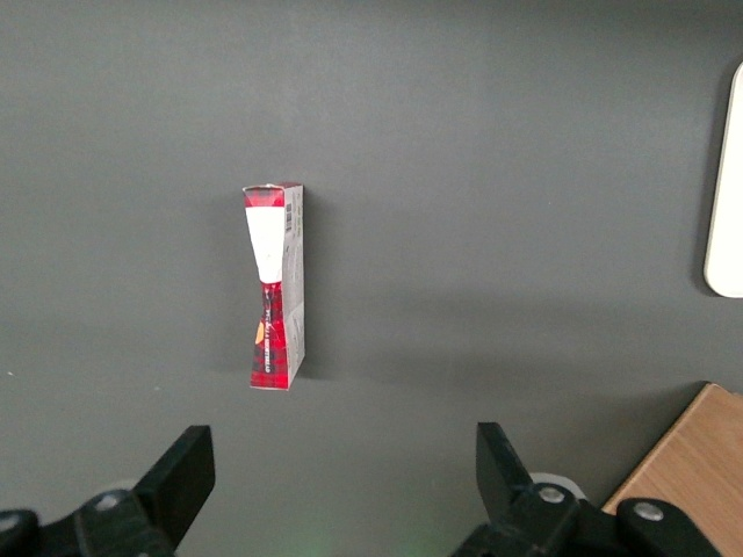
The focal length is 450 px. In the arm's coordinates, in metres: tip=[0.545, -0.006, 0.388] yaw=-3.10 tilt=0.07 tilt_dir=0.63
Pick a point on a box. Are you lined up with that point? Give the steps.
Box: pixel (272, 203)
Going straight down, the gripper lands at: (381, 262)
Offset right in the picture ≈ -0.099 m
Offset up in the picture ≈ 0.074 m
Picture right, in the arm's axes = (cos(yaw), sin(yaw)) = (cos(-3.10), sin(-3.10)) = (-0.999, -0.042)
Picture up, in the arm's axes = (-sin(yaw), cos(yaw)) = (0.042, -0.999)
Move = offset right * picture right + offset up * picture up = -0.099 * (-0.999, -0.042) + 0.074 * (0.042, -0.999) = (0.102, -0.070) m
Goal = tip + move = (0.545, -0.006) + (0.102, -0.070) = (0.647, -0.076) m
Distance to move = sqrt(0.102^2 + (-0.070)^2) = 0.124 m
Lined up (within 0.02 m)? 0.124 >= 0.02, so no
